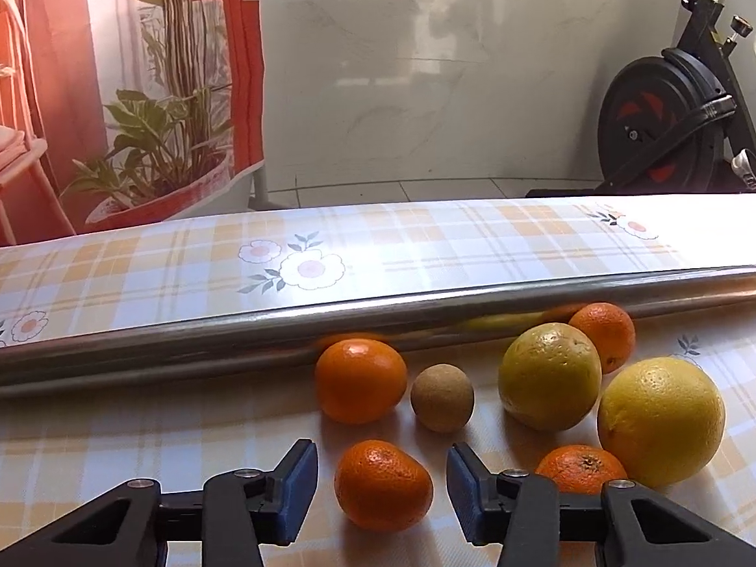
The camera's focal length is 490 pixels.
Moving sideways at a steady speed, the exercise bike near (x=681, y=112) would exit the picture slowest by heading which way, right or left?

left

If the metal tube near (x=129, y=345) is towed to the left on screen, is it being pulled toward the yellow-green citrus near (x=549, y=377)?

no

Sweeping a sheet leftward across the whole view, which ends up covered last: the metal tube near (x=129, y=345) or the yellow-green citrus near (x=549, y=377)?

the metal tube

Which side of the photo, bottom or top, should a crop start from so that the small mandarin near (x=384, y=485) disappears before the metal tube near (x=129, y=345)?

bottom

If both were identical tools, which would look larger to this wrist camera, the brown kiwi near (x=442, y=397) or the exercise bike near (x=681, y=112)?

the brown kiwi

